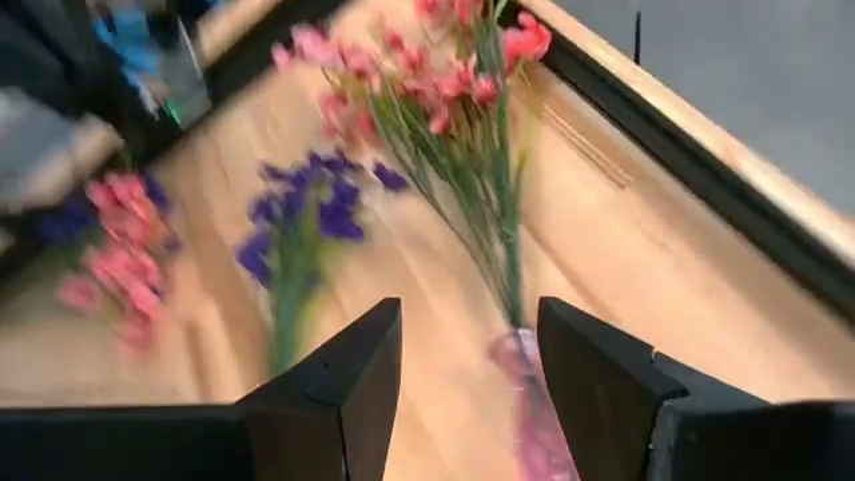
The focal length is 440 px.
Right now, the pink vase located at x=524, y=401 is 7.4 inches from the gripper tips.
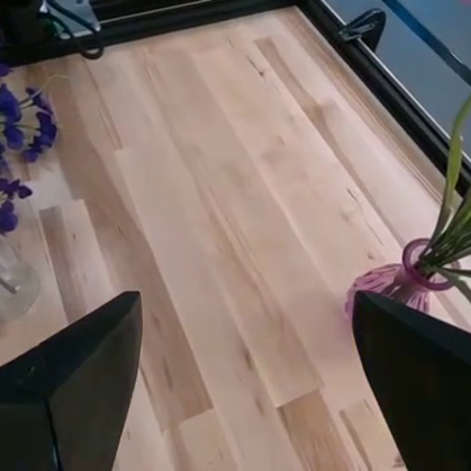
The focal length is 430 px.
Right now, the pink vase located at x=402, y=281 is 8.7 inches from the gripper tips.
